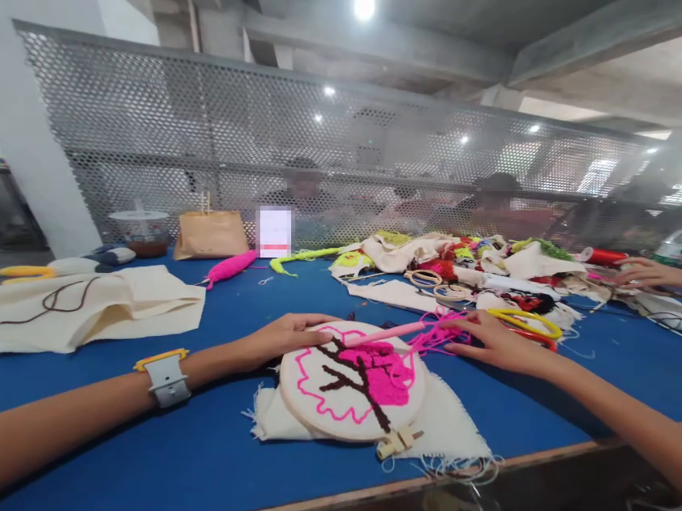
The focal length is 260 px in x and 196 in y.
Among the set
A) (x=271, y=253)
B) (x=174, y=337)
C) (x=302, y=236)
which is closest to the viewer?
(x=174, y=337)

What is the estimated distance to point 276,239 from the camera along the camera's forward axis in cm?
65.1

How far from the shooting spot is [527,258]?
579mm

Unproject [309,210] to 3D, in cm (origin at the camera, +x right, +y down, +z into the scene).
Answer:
(-14.1, -27.4, 119.5)

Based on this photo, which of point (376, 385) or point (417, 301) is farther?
point (417, 301)

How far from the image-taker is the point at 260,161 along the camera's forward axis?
394.9 cm

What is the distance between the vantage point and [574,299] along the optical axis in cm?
54.1

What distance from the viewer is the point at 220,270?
0.508m

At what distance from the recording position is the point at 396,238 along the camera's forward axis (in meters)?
0.696

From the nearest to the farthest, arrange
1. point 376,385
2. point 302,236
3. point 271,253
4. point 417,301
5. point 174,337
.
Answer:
point 376,385, point 174,337, point 417,301, point 271,253, point 302,236

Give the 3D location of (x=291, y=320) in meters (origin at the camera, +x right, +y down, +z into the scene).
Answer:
(-0.058, 0.103, 0.315)

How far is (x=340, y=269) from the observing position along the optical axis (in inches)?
23.34

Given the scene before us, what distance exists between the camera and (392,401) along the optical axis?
244mm

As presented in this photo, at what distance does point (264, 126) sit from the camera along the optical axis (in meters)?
3.450

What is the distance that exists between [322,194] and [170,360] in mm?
1059

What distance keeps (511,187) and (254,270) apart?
165.3 centimetres

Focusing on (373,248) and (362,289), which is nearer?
(362,289)

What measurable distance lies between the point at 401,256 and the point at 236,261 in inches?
14.05

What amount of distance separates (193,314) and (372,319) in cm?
27.0

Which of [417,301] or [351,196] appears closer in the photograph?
[417,301]

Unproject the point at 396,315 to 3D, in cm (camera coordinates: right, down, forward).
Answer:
(9.3, 13.3, 42.3)

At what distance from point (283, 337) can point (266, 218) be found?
460mm

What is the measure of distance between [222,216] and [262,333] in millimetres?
449
